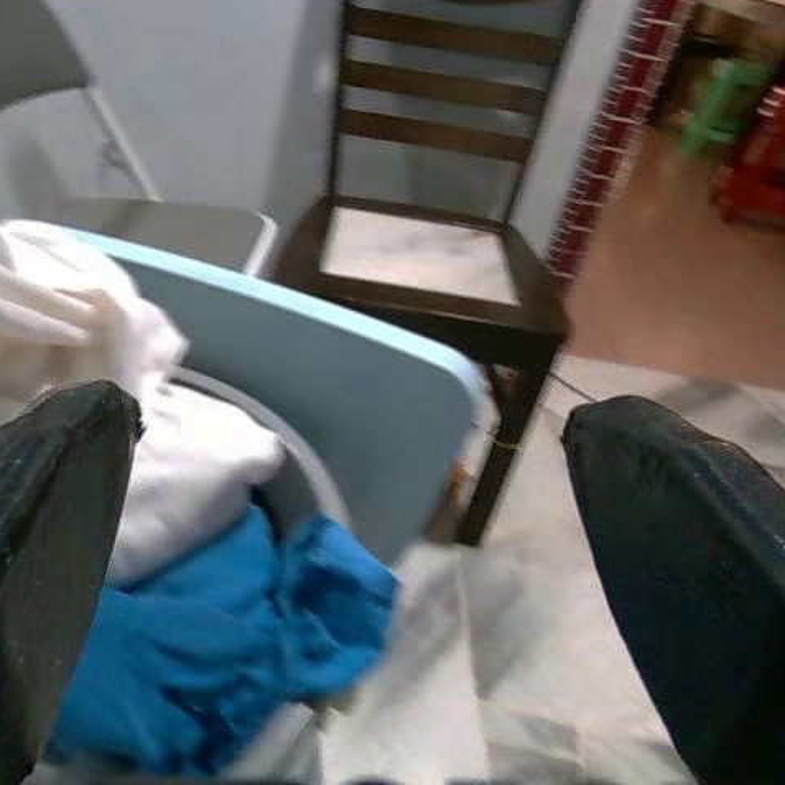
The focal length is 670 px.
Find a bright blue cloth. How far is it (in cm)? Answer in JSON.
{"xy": [249, 627], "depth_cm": 28.3}
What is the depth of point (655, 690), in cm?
8.2
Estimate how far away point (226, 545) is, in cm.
31.2
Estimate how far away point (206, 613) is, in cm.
27.2
